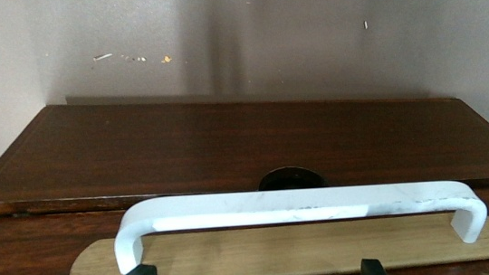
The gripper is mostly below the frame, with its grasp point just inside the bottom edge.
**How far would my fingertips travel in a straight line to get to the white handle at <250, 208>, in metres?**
0.043 m

